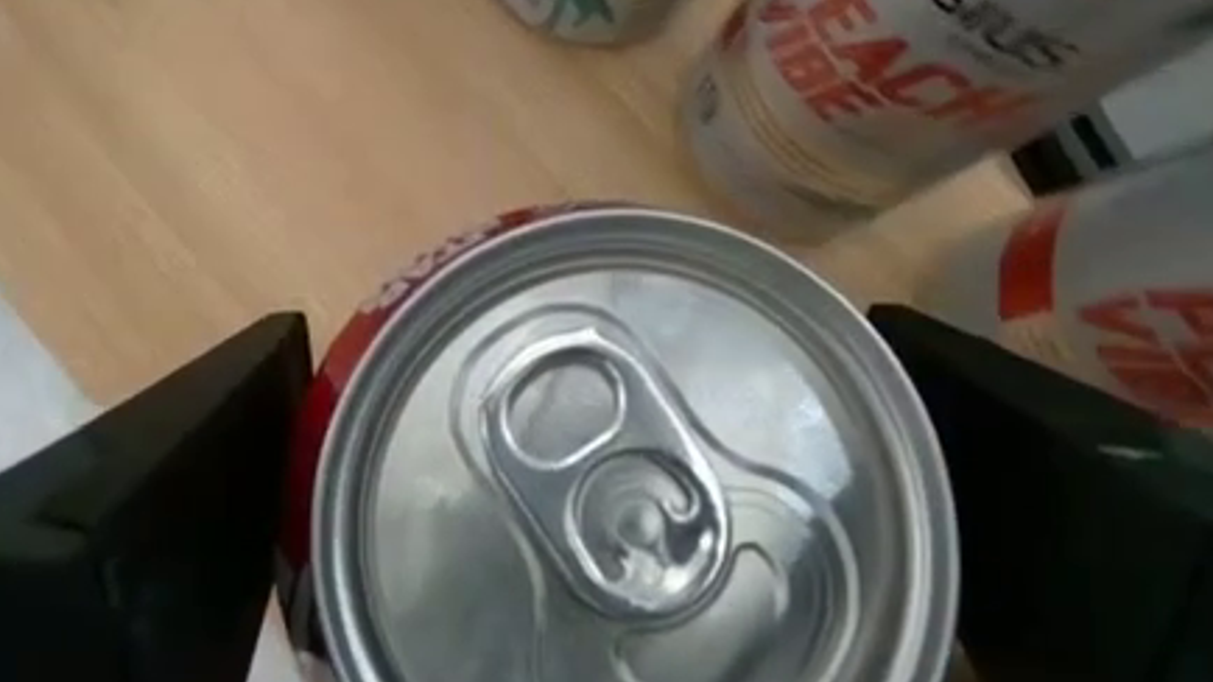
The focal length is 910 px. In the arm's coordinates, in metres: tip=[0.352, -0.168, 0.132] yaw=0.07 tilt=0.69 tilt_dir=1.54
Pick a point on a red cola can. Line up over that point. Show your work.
Red cola can: at (624, 468)
Spot straight below the gripper: (589, 368)
Offset right in the picture ≈ -0.002 m
Offset up in the picture ≈ -0.014 m
Picture right, in the arm's axes = (cos(yaw), sin(yaw)) = (cos(0.07), sin(0.07)) = (0.998, 0.070)
Picture up, in the arm's axes = (-sin(yaw), cos(yaw)) = (-0.070, 0.998)
Move = offset right × picture right + offset up × picture up = -0.002 × (0.998, 0.070) + (-0.014) × (-0.070, 0.998) = (-0.001, -0.014) m
Target = tip + move = (0.352, -0.168) + (-0.001, -0.014) = (0.351, -0.182) m
Length of the move = √((-0.001)² + (-0.014)²) = 0.014 m
Already lined up (within 0.02 m)? 0.014 < 0.02, so yes
